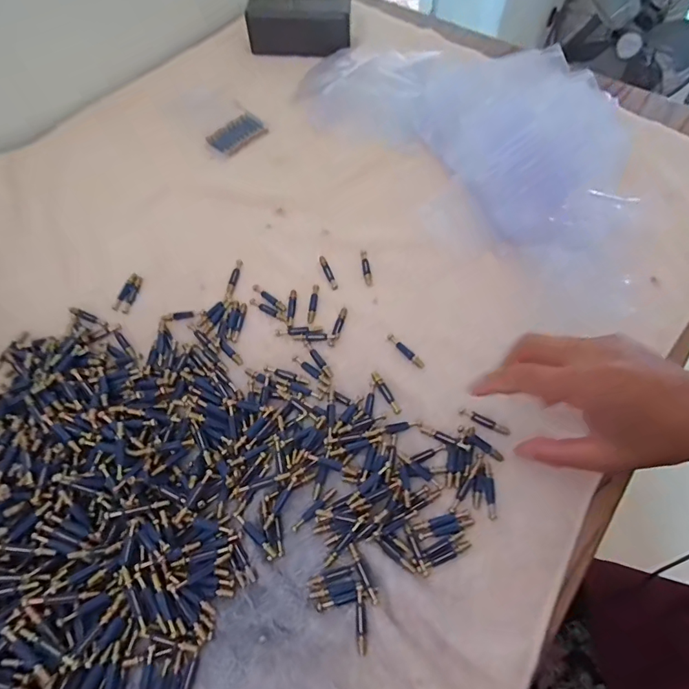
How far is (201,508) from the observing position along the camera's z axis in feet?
1.056

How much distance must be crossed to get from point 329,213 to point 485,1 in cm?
131.9

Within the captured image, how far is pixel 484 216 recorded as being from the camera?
17.85 inches

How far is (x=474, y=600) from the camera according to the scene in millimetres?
289

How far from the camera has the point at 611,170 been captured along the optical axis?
0.465m

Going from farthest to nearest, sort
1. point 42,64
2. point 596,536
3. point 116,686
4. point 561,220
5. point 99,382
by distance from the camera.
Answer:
1. point 42,64
2. point 561,220
3. point 99,382
4. point 596,536
5. point 116,686

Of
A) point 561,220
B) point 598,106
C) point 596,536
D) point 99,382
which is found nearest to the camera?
point 596,536

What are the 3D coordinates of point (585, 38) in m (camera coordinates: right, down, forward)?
(0.918, -1.156, 1.856)

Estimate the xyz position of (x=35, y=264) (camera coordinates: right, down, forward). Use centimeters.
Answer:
(-28.9, -7.4, 45.7)

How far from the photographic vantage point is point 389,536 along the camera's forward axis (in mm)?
313

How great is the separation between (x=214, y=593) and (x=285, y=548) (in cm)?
5.2

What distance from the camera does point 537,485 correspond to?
32.9cm

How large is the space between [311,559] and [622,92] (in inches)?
25.45

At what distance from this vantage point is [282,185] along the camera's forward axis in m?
0.508

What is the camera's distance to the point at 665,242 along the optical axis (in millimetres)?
446

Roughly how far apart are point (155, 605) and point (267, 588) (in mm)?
69

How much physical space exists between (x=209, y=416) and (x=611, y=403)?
27.3cm

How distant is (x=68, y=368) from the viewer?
379 mm

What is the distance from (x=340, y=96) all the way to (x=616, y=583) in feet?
2.052

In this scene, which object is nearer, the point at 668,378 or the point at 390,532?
the point at 668,378

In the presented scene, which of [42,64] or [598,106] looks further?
[42,64]

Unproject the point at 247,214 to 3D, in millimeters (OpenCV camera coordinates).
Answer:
(-98, -130, 489)
